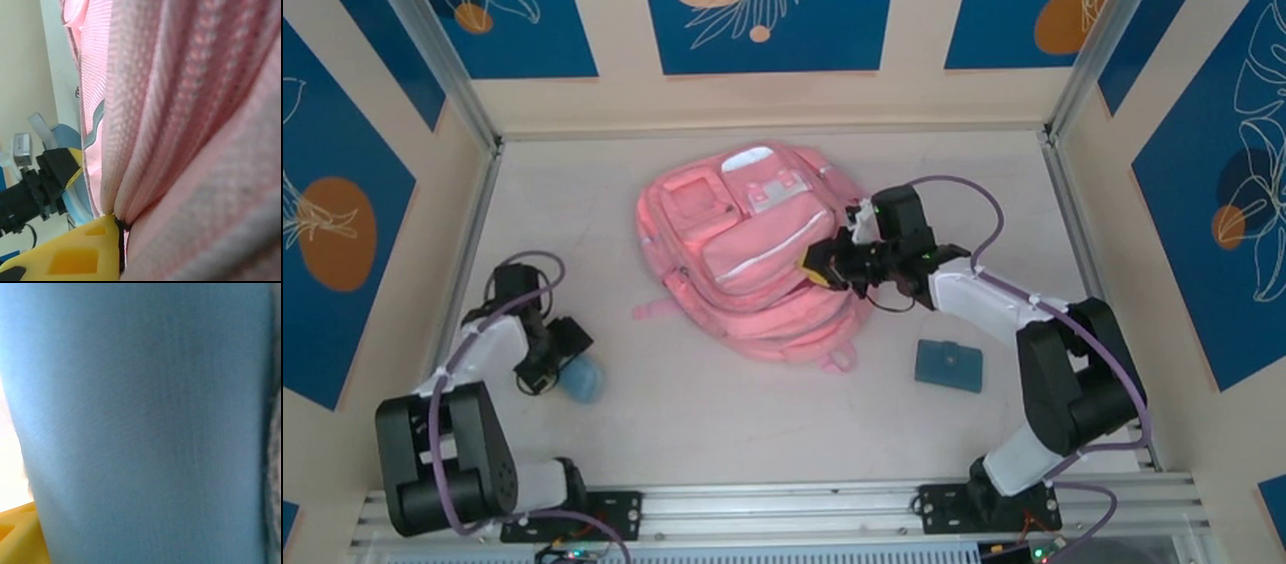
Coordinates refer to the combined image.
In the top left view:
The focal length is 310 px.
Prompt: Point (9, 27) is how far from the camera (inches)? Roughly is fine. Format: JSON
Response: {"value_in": 25}

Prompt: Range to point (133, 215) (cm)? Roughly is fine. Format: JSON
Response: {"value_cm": 9}

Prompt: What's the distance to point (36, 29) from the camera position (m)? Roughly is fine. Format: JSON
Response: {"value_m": 0.67}

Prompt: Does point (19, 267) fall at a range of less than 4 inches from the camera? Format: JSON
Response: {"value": true}

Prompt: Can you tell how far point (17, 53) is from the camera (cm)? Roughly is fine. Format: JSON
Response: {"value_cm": 66}

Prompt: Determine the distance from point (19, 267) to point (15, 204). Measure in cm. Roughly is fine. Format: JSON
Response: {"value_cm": 39}

